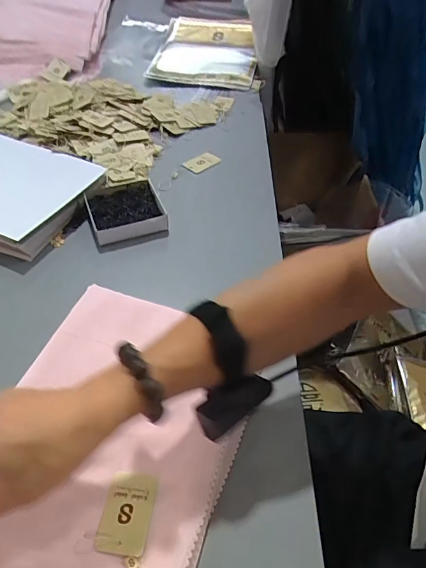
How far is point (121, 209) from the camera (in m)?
0.598
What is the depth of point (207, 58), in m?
0.985
